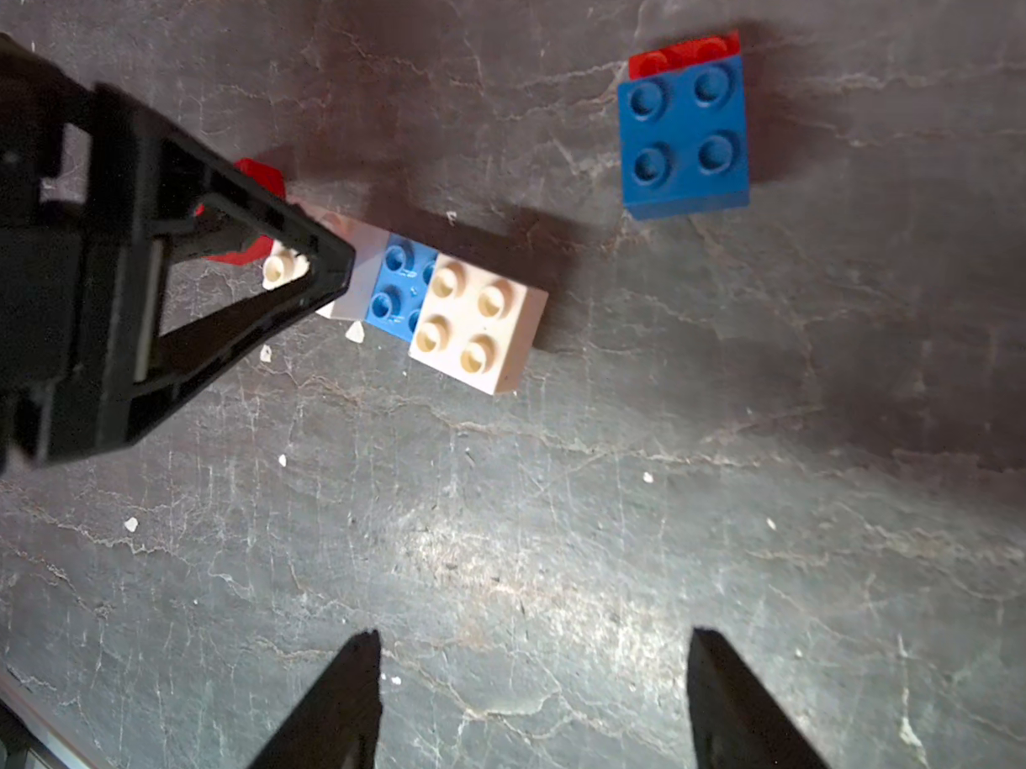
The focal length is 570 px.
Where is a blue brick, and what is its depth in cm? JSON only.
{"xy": [684, 125], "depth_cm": 14.7}
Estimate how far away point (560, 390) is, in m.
0.199
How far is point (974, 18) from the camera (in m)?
0.156
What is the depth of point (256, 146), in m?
0.251
